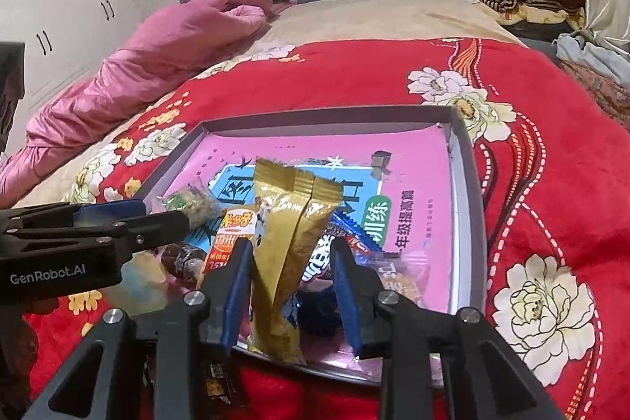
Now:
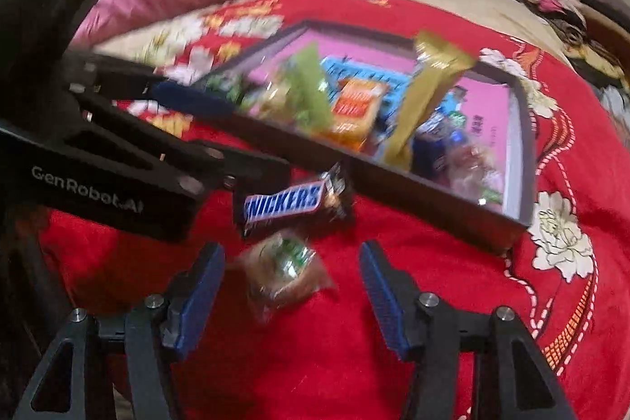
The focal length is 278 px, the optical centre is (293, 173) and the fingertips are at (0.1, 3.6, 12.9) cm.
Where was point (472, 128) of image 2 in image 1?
[400, 215]
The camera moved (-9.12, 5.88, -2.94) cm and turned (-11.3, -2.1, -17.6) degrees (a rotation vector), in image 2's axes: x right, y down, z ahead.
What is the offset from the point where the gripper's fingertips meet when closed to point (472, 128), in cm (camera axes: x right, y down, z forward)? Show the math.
Match in image 1: (400, 215)
Lens distortion: too large to triangulate
Depth ≈ 21.6 cm
Right of the camera ≈ 16.6 cm
Down from the camera ≈ -4.2 cm
From the fingertips = (right, down, depth) − fingertips = (16.6, -4.2, 21.6) − (0.1, 3.6, 12.9) = (16.5, -7.8, 8.7) cm
Between the fingers? no
